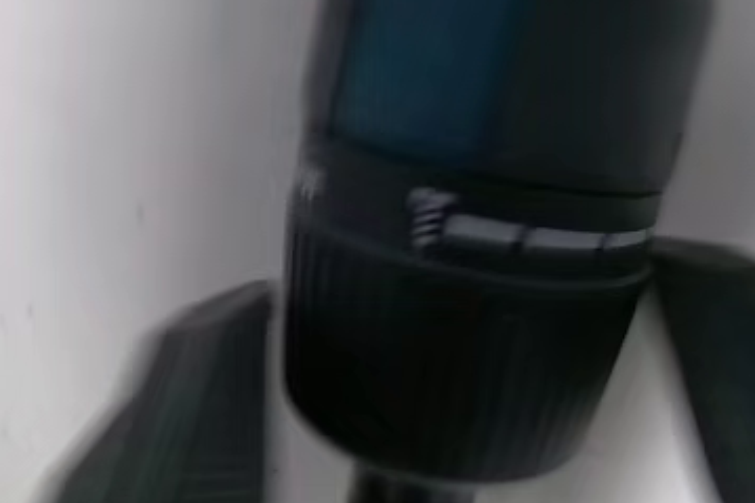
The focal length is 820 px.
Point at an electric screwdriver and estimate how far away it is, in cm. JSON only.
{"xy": [516, 3], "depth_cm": 7.8}
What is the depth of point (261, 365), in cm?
9.6
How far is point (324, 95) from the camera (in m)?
0.09
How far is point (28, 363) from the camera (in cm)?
15.1
